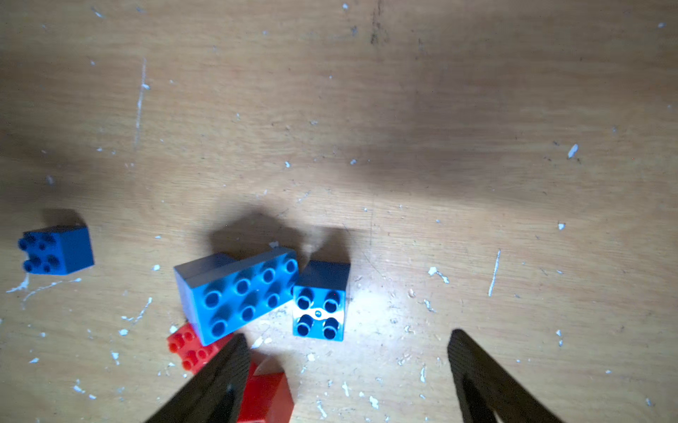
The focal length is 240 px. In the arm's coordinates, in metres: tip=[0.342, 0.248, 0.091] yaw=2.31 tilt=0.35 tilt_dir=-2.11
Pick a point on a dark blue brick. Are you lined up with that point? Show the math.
Dark blue brick: at (319, 313)
Spot straight below the gripper: (355, 269)
Offset right in the image ≈ -0.019 m
Offset up in the image ≈ -0.012 m
Image right, in the arm's axes = (cos(yaw), sin(yaw)) = (cos(2.31), sin(2.31)) = (-0.674, 0.739)
Image up, in the arm's axes = (-sin(yaw), cos(yaw)) = (-0.739, -0.674)
Move = offset right · image right + offset up · image up = -0.019 · (-0.674, 0.739) + (-0.012) · (-0.739, -0.674) = (0.022, -0.006) m
Target = tip + move = (0.342, 0.248) + (0.022, -0.006) = (0.364, 0.242) m
Length of the move = √(0.022² + (-0.006)²) = 0.023 m
Lined up (within 0.02 m)? 0.023 ≥ 0.02, so no
